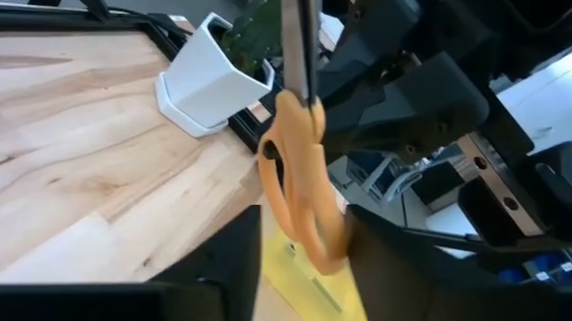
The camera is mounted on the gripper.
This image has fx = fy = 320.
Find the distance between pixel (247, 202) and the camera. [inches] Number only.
19.8
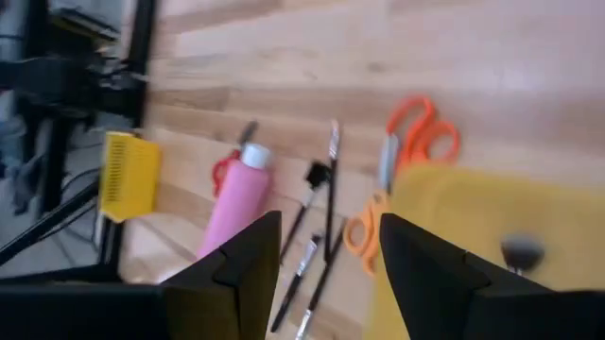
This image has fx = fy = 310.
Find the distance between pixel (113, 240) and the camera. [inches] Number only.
25.6
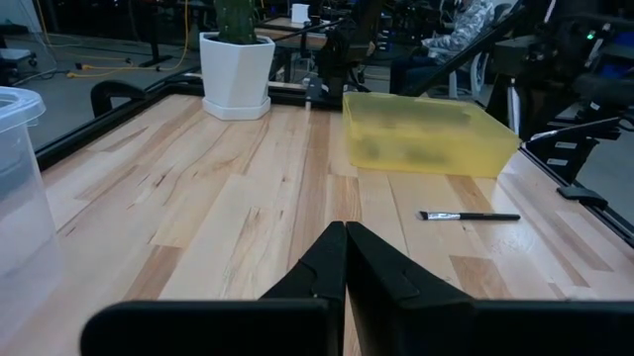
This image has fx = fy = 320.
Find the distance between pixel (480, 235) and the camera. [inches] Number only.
14.6
